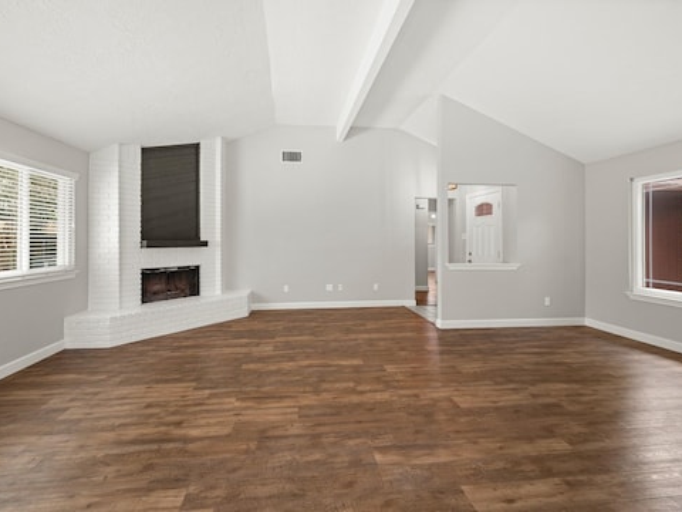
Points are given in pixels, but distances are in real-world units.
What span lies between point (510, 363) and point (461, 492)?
220cm

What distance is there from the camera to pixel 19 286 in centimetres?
331

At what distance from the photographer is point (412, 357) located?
3725mm

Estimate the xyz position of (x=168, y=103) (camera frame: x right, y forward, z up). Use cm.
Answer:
(-206, 409, 181)

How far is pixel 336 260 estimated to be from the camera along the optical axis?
255 inches

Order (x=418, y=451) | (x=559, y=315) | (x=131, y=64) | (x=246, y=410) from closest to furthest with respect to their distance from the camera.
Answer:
(x=418, y=451) < (x=246, y=410) < (x=131, y=64) < (x=559, y=315)

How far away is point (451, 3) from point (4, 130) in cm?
418

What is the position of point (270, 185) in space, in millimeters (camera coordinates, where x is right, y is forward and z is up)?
(-1294, 6331, 1287)

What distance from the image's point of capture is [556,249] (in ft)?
17.0

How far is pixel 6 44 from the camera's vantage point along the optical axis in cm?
241

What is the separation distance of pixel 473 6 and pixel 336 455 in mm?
3736

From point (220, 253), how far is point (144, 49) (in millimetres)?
3266

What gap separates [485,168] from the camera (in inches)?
197

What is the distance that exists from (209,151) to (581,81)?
5.12 metres

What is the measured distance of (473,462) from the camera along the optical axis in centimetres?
195

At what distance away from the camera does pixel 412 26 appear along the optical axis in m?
3.25

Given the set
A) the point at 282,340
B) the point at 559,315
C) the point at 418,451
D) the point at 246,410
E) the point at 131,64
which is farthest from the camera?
the point at 559,315

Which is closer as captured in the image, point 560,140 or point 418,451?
point 418,451

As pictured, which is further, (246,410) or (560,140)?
(560,140)

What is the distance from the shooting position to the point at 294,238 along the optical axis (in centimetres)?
638

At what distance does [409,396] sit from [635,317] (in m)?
3.73

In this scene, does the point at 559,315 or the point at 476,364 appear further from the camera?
the point at 559,315

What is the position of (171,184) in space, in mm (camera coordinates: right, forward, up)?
(-2605, 5275, 1098)
